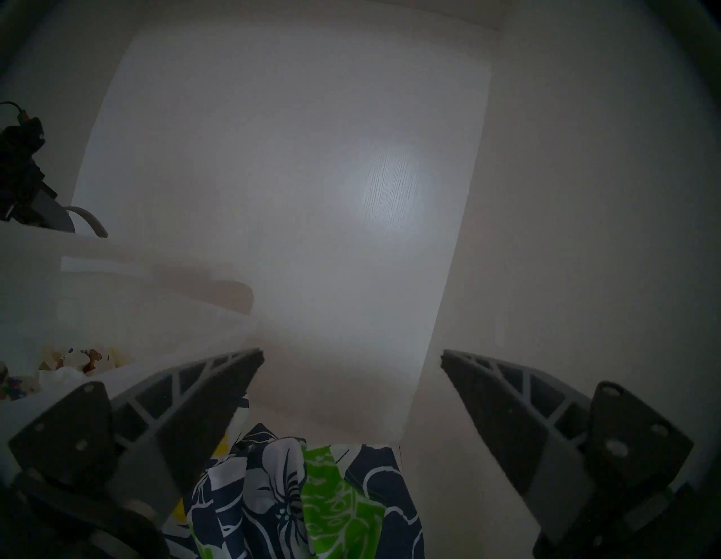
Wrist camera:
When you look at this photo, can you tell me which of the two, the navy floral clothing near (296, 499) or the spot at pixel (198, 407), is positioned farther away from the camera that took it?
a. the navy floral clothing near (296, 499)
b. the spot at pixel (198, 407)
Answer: a.
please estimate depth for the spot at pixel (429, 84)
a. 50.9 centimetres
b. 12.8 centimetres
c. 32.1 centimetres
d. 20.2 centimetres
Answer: a.
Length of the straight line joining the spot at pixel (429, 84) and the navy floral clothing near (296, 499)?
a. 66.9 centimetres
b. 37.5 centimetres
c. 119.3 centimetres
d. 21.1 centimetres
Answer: a.
